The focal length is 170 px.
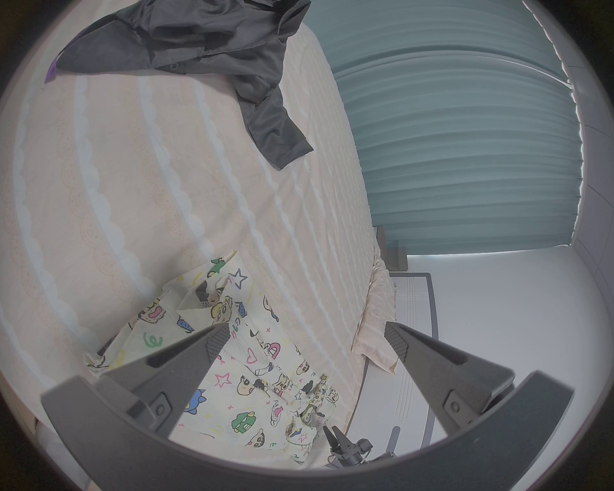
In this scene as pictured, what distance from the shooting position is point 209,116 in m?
0.169

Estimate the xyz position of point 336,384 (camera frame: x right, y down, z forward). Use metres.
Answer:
(0.113, 0.515, 0.495)

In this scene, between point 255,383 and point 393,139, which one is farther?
point 393,139

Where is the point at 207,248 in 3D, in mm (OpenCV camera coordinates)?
(-115, 3, 175)

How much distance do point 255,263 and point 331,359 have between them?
0.425 m

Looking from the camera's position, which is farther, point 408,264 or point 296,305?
point 408,264

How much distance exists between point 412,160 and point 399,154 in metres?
0.120

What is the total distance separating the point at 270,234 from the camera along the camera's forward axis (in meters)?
0.267

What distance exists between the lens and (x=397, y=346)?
0.257 ft

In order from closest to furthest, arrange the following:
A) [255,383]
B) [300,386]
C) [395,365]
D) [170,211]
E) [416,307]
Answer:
[170,211] → [255,383] → [300,386] → [395,365] → [416,307]

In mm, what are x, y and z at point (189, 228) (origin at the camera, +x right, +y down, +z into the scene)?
(-127, -18, 157)

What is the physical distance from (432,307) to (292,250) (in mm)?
1269

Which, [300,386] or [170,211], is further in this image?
[300,386]

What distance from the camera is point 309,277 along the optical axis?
36.6 cm

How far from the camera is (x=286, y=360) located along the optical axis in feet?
0.897

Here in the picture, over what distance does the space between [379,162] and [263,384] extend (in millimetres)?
1508

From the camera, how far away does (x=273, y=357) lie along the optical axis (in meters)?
0.248

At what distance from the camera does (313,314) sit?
1.214 feet

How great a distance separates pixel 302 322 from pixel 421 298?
121.7 cm

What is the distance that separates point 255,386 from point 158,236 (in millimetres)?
241

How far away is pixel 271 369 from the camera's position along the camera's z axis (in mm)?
231

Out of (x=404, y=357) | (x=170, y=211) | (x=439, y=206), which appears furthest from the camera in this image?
(x=439, y=206)

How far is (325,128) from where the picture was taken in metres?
0.518
